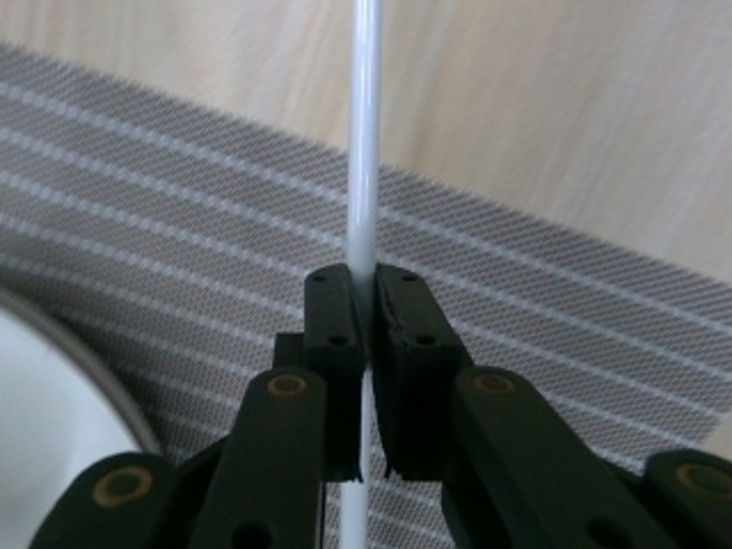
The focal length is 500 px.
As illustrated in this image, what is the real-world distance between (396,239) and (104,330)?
102 millimetres

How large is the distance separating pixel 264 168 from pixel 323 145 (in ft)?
0.06

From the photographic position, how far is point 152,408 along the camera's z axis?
0.17 meters

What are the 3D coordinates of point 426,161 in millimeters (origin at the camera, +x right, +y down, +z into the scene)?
(17, -32, 144)

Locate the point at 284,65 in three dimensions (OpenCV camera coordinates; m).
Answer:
(-0.023, -0.058, 0.137)

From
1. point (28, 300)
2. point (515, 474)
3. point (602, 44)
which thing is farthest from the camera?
point (28, 300)

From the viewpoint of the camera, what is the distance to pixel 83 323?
0.16 meters

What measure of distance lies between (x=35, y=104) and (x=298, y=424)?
0.14m

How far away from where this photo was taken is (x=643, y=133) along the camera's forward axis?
0.14 m

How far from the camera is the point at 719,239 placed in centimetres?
15.0

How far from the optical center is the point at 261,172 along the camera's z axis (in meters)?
0.14

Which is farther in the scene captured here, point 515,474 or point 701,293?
point 701,293

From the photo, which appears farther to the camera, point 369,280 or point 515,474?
point 369,280

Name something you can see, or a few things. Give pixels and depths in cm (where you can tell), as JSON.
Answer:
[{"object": "straw", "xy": [362, 147]}, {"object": "striped mat", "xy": [568, 298], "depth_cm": 15.5}]

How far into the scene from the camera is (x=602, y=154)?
0.471 feet

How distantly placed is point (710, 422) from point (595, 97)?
109 millimetres

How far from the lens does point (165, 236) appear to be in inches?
5.92

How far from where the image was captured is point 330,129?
0.14 metres
